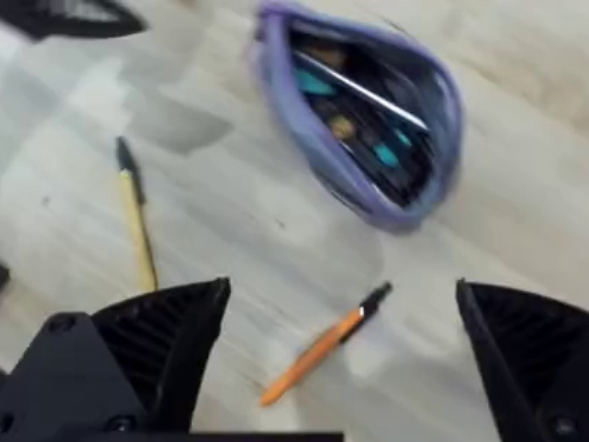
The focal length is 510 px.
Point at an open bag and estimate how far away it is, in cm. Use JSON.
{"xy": [360, 119], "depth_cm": 43.9}
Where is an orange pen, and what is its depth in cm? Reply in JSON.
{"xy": [325, 343], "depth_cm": 42.6}
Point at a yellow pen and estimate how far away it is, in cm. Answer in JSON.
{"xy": [136, 210], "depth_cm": 45.5}
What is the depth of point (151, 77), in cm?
48.0
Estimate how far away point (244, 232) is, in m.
0.45
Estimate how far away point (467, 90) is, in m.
0.46
